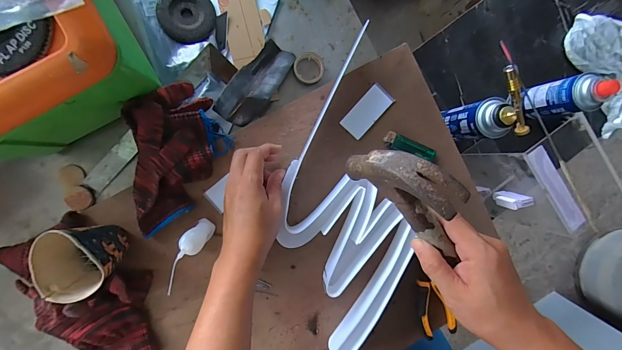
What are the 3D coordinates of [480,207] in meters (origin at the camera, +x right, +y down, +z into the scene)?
(0.262, 0.050, 0.480)

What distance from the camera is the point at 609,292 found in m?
1.209

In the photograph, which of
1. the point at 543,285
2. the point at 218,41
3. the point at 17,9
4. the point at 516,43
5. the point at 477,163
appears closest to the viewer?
the point at 17,9

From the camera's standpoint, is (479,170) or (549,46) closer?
(479,170)

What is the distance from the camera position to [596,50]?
660mm

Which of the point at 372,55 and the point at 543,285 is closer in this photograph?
the point at 372,55

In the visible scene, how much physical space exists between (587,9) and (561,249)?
104.5 cm

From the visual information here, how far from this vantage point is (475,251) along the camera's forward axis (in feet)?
0.951

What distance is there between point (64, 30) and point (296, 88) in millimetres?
284

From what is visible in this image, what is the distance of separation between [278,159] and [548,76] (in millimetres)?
649

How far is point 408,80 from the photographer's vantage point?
0.464 metres

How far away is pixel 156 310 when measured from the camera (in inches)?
17.48

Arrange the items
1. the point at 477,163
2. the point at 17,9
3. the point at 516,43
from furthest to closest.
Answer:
the point at 516,43 → the point at 477,163 → the point at 17,9

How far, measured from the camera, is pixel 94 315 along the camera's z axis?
0.407m

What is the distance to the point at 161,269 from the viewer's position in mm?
445

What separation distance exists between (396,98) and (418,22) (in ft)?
3.060

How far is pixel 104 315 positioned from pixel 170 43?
0.377 metres

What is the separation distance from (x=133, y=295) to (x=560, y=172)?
0.643 metres

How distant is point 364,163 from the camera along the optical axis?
30.5 cm

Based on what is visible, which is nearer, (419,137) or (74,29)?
(74,29)

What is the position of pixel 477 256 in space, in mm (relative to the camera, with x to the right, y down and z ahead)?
(155, 76, 288)

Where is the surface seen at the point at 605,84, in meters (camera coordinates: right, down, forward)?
(0.474, -0.145, 0.501)

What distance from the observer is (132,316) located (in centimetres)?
42.6
